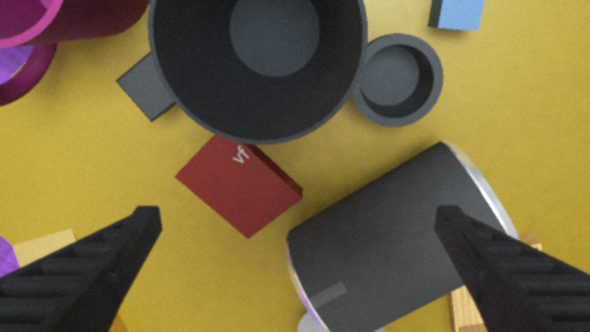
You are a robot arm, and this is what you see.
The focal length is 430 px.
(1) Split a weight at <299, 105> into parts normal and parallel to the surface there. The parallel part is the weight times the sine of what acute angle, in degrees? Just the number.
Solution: 81
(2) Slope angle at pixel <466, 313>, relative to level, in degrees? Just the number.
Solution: 0
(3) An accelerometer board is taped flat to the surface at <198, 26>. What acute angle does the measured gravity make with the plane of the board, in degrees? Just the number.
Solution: 9
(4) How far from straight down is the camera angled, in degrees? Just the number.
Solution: 19
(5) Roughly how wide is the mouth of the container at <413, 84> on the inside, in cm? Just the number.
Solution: 3.9
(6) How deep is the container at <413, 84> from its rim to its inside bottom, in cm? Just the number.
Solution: 2.3
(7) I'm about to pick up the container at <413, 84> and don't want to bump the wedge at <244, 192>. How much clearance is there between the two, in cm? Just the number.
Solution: 6.1
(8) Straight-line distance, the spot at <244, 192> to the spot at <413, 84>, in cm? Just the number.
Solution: 12.0
